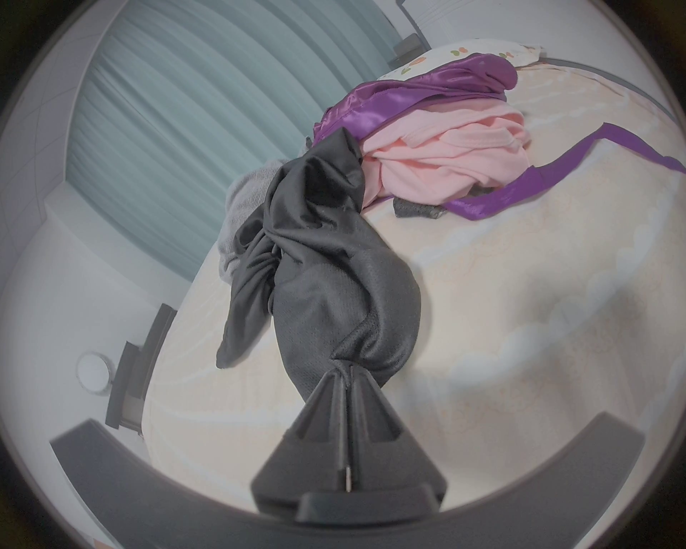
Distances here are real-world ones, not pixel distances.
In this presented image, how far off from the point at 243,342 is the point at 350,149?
0.226 metres

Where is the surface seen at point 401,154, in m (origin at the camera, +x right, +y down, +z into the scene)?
(0.049, -0.102, 0.135)

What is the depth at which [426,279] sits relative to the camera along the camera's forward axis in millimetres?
112

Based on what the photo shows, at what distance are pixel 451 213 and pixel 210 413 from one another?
34.8 cm

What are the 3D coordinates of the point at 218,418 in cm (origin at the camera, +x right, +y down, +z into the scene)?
(-14.8, 17.1, 16.1)

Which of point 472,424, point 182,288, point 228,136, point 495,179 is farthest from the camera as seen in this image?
point 182,288

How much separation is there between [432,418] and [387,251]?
0.093 m

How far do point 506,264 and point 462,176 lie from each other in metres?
0.069

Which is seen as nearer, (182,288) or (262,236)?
(262,236)

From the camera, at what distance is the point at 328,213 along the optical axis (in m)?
0.176

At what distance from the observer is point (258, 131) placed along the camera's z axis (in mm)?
1019

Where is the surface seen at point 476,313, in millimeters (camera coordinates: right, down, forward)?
(69, 20, 82)

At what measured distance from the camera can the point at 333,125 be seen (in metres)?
0.158

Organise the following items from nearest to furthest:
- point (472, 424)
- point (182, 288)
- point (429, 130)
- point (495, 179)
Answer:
point (472, 424) < point (495, 179) < point (429, 130) < point (182, 288)

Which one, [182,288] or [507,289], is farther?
[182,288]

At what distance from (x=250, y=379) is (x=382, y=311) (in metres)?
0.162

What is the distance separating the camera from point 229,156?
1.119 m

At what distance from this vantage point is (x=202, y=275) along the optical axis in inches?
31.76

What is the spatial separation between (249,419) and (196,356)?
27.1cm

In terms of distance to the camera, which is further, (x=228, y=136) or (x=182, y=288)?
(x=182, y=288)

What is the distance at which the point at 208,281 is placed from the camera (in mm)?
595

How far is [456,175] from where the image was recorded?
111 millimetres

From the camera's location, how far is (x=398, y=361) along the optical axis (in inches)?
3.49
